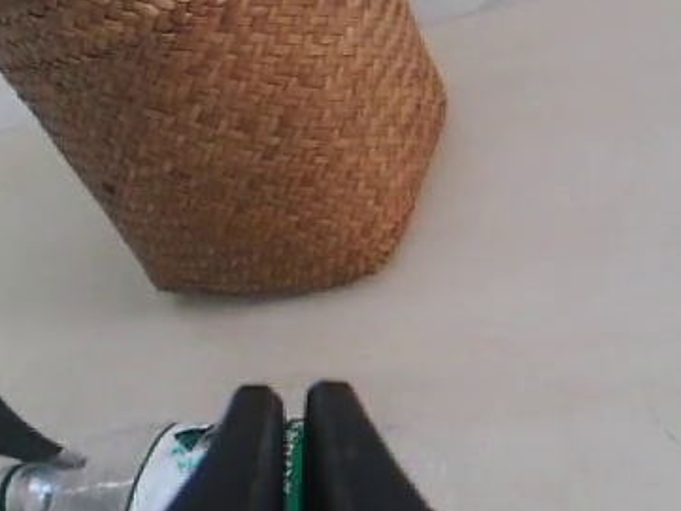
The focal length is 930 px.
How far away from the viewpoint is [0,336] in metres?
0.632

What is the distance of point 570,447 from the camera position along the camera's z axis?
391 millimetres

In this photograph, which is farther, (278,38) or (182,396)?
(182,396)

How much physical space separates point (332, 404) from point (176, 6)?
1.056 feet

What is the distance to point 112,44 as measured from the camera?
0.411 m

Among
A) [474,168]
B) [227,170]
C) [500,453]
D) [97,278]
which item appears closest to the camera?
[500,453]

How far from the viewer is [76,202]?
0.729 metres

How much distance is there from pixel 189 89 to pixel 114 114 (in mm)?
44

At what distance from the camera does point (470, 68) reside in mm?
632

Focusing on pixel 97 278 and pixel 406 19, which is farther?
pixel 97 278

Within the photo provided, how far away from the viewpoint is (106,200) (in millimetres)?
511

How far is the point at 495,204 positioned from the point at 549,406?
14.5 centimetres

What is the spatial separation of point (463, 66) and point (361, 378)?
0.877 feet

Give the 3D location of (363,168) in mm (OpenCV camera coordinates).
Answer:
(12, -45, 480)

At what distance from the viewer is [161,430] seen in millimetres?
449

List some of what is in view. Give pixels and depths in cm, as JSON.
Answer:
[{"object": "basket", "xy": [206, 72], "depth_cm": 42.3}, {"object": "bottle", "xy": [100, 496], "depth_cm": 43.7}]

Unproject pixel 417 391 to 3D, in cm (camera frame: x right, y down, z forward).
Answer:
(3.6, 6.4, 44.5)

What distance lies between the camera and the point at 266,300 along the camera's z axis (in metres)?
0.543
